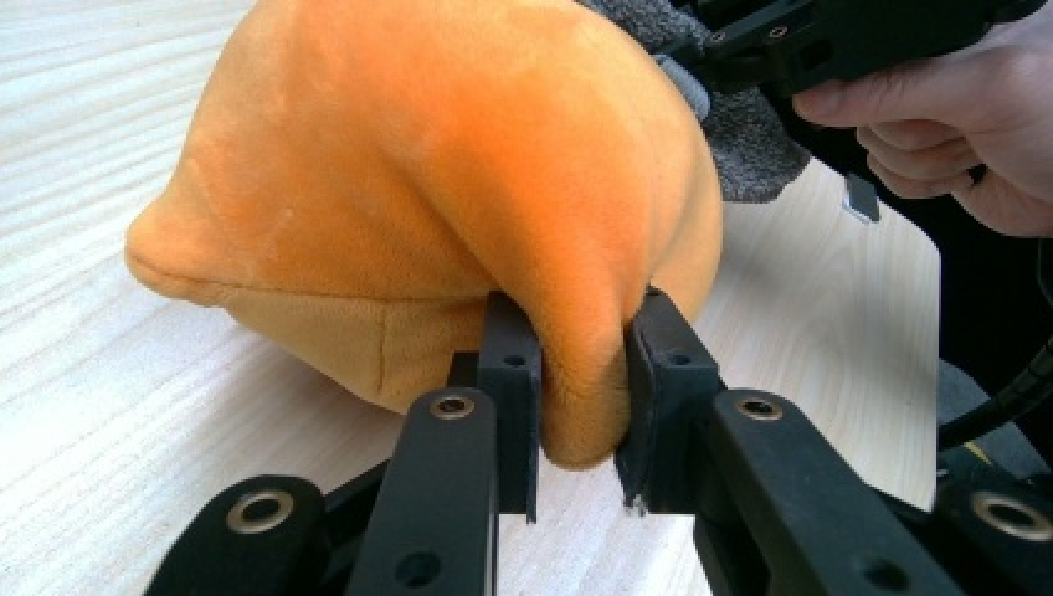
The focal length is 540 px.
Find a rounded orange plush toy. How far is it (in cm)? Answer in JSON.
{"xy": [435, 197], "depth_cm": 8.4}
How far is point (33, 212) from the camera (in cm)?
16.4
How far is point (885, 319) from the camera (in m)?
0.285
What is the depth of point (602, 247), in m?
0.082
